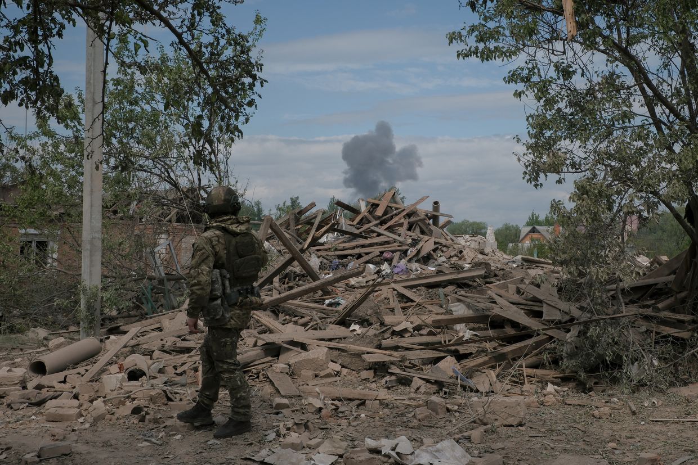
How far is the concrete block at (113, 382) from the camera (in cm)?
714.5
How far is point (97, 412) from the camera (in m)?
6.367
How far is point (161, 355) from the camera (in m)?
8.484
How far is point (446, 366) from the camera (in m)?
7.668
